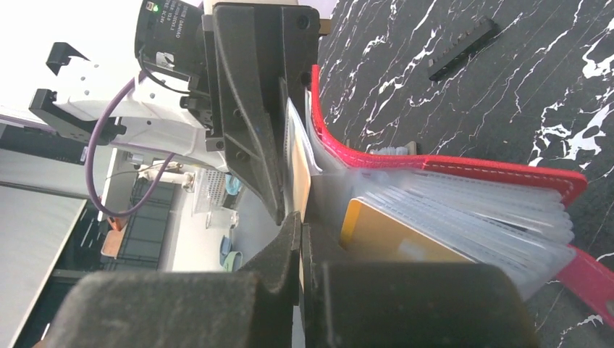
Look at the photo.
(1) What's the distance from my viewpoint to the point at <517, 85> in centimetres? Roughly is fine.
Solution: 26
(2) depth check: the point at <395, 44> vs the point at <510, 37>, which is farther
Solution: point at <395, 44>
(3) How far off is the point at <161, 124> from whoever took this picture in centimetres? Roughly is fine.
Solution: 48
